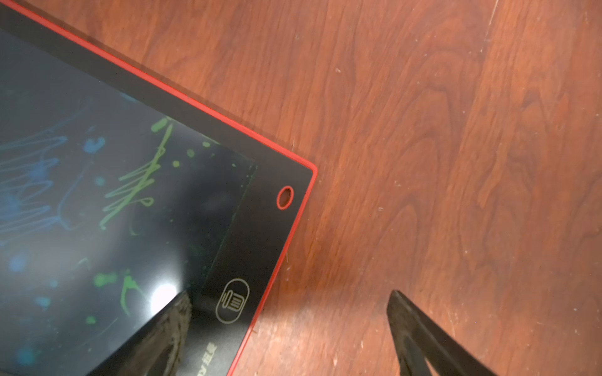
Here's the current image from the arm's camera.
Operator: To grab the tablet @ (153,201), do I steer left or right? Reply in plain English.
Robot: To line up with the tablet @ (153,201), the gripper must shift left.
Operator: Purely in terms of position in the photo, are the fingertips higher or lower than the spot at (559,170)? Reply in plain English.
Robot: The fingertips are lower in the photo.
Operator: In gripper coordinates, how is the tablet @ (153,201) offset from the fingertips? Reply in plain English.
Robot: The fingertips will meet the tablet @ (153,201) after a gripper-frame move of 6.2 cm left, 4.1 cm up and 1.7 cm forward.
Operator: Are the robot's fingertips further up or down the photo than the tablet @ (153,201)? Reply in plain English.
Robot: In the photo, the robot's fingertips appear further down.
